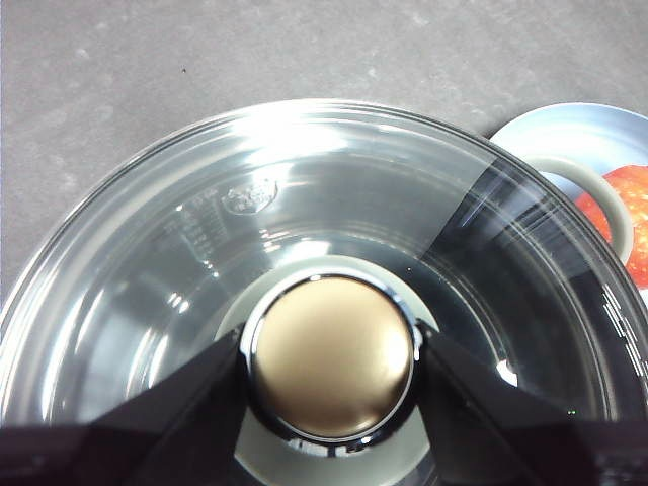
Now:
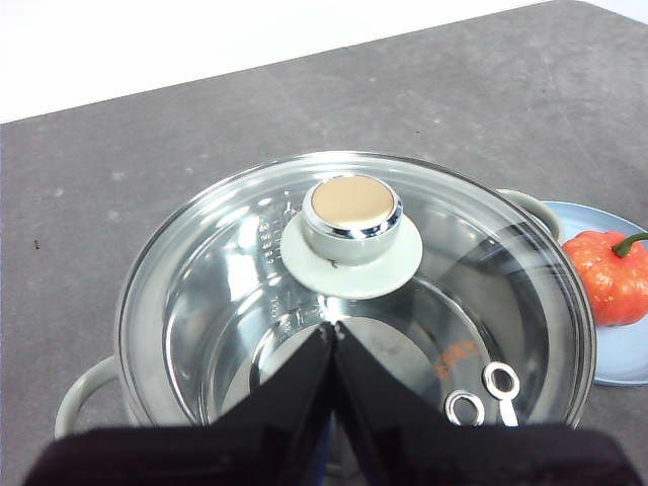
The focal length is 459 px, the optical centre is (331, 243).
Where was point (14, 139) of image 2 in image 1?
out of view
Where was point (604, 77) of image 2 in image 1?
out of view
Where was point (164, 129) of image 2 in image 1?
out of view
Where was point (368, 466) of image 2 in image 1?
on the gripper
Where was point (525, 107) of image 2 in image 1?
out of view
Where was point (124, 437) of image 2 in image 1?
on the gripper
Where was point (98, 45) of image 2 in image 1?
out of view
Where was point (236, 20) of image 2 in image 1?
out of view
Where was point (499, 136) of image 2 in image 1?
out of view
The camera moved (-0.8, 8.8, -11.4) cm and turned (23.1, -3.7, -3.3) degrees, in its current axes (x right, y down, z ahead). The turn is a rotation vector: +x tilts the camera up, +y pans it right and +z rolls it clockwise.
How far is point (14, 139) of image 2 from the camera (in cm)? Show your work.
In image 1: out of view, so can't triangulate
Depth by eye ≈ 61.1 cm
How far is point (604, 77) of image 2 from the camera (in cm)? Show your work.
In image 1: out of view, so can't triangulate
Depth by eye ≈ 68.5 cm
